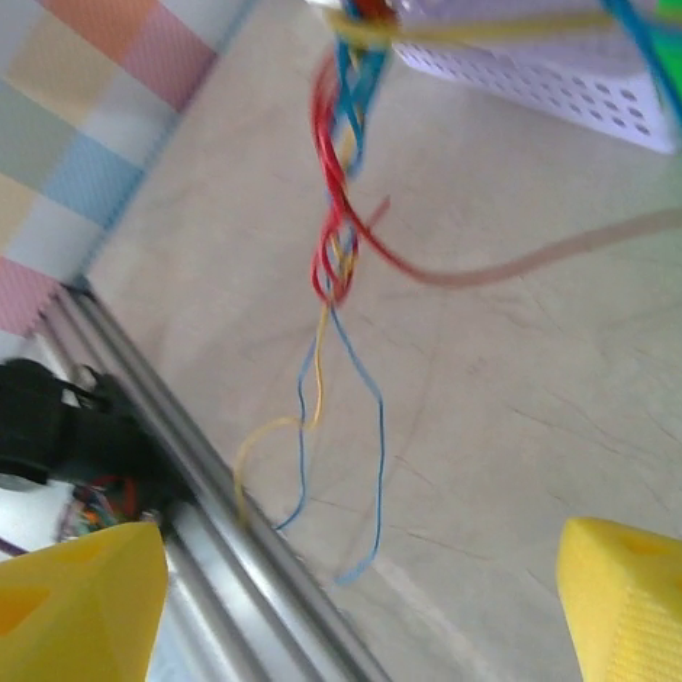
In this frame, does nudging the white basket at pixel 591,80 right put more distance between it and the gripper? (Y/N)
Y.
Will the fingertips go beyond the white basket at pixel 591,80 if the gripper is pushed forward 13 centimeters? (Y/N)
N.
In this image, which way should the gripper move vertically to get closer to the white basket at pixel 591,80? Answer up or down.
Up.
